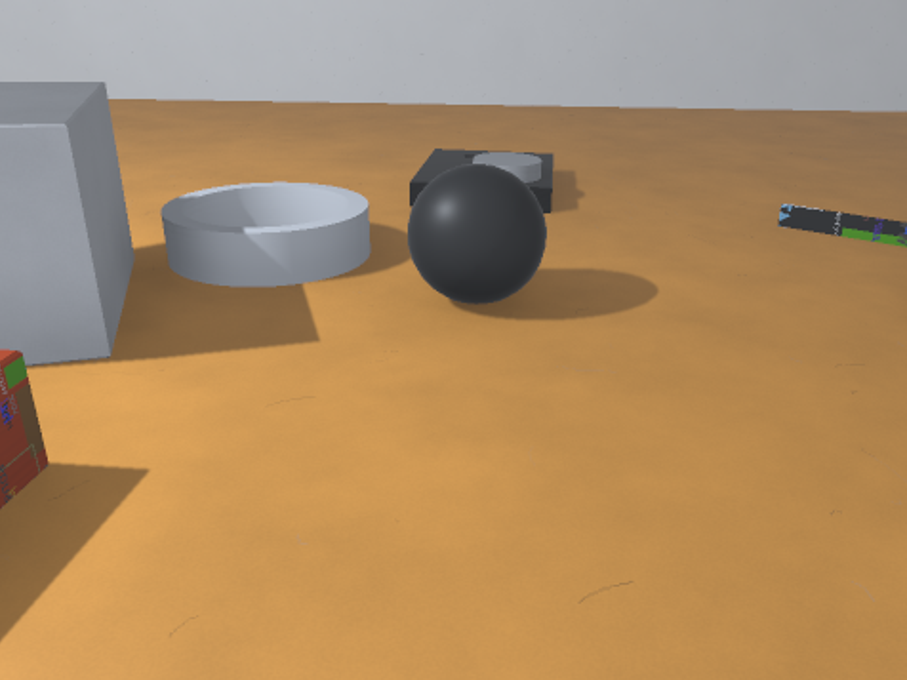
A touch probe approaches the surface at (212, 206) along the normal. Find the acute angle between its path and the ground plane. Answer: 0 degrees.
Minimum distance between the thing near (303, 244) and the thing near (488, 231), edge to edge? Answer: 39 mm.
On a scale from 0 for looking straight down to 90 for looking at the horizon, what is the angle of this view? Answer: 66 degrees.
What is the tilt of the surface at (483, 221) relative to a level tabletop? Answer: 64 degrees.
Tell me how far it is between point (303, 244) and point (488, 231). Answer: 93 mm.
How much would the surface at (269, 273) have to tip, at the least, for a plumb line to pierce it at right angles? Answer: 90 degrees.
